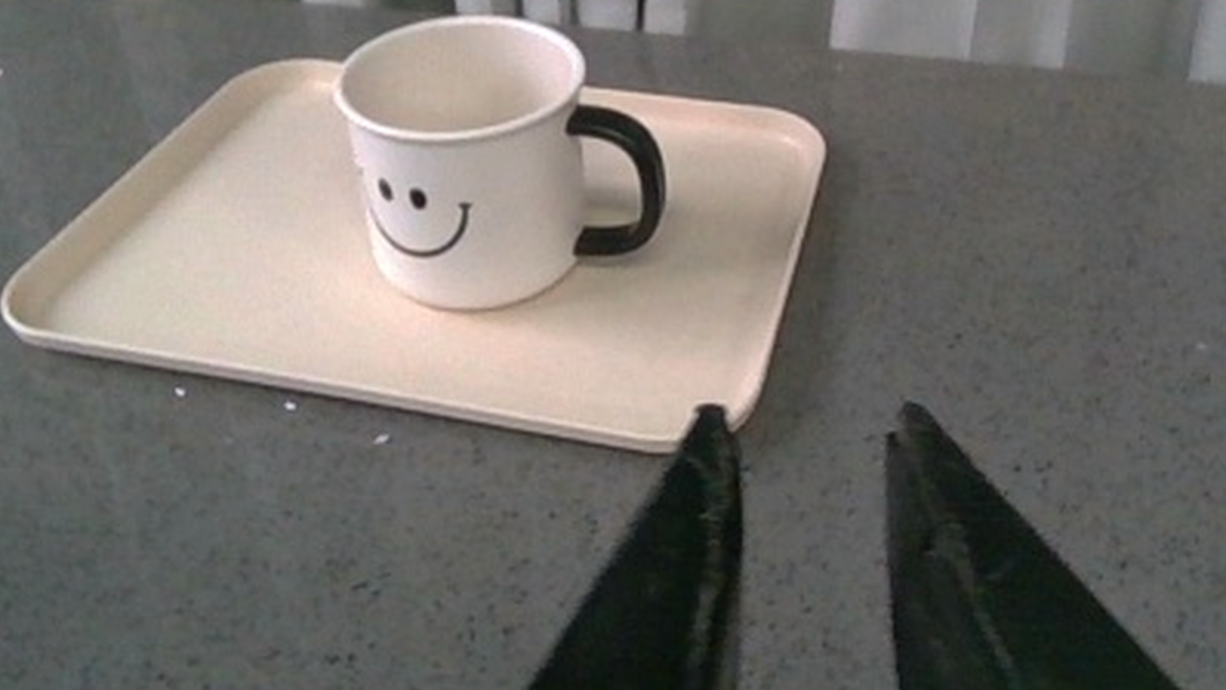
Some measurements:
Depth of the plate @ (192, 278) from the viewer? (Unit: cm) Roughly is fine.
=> 51
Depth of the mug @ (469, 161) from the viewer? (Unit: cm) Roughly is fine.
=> 44
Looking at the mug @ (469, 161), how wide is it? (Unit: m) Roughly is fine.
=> 0.11
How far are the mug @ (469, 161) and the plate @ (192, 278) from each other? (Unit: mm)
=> 155
